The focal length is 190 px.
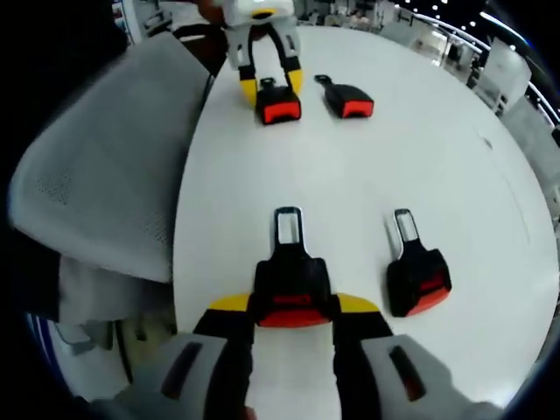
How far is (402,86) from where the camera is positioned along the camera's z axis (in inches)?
10.94

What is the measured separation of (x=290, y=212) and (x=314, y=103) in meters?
0.180

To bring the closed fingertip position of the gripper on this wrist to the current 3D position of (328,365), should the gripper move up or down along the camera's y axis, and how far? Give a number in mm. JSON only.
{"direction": "down", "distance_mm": 52}

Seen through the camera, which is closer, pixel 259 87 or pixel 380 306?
pixel 380 306

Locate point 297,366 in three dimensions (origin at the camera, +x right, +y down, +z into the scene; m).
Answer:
(0.009, 0.113, 0.103)

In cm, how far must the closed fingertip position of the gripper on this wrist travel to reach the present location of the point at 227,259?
6.1

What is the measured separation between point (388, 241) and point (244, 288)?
12.4 cm

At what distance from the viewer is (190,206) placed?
16.9 centimetres

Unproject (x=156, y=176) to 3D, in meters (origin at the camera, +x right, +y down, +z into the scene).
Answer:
(-0.151, -0.044, 0.174)

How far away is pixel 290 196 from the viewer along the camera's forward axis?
0.165m

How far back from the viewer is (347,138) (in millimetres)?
195

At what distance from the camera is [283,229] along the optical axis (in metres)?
0.152

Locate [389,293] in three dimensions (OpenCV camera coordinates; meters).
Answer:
(0.082, 0.062, 0.120)

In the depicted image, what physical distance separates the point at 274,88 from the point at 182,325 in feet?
0.969

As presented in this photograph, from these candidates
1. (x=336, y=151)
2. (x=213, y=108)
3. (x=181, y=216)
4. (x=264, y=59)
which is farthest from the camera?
(x=264, y=59)

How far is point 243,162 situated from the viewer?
0.188 m

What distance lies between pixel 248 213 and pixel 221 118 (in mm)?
167

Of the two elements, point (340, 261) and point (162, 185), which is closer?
point (340, 261)

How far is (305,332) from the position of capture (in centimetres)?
11.5

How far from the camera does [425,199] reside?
155 mm

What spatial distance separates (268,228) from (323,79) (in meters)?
0.293

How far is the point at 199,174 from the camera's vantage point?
0.186 metres

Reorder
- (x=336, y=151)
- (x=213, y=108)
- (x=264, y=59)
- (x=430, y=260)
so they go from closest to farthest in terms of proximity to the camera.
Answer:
(x=430, y=260) → (x=336, y=151) → (x=213, y=108) → (x=264, y=59)

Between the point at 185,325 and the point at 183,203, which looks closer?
the point at 185,325

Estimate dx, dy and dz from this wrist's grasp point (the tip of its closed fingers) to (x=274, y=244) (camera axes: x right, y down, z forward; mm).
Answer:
(-13, -38, 22)

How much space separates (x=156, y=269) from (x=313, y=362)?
0.505 feet

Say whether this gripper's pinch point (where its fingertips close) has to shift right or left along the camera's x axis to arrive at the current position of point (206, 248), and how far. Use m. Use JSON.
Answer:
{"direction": "left", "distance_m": 0.072}
